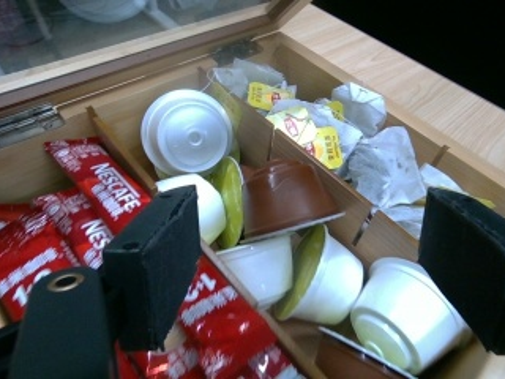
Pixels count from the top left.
Rejecting the object shown higher in the frame, which of the red Nescafe sachets at pixel <90, 196> or the coffee capsules at pixel <321, 277> would be chosen?
a) the coffee capsules
b) the red Nescafe sachets
a) the coffee capsules
If some code reports x(the coffee capsules at pixel <321, 277>) < x(the red Nescafe sachets at pixel <90, 196>) for this photo, which way across the image, right or left, does its x-axis run?
a) right
b) left
b) left
If the arm carries something sideways from the red Nescafe sachets at pixel <90, 196> to the coffee capsules at pixel <321, 277>, which direction does it move across the picture, right or left?
a) left
b) right
b) right
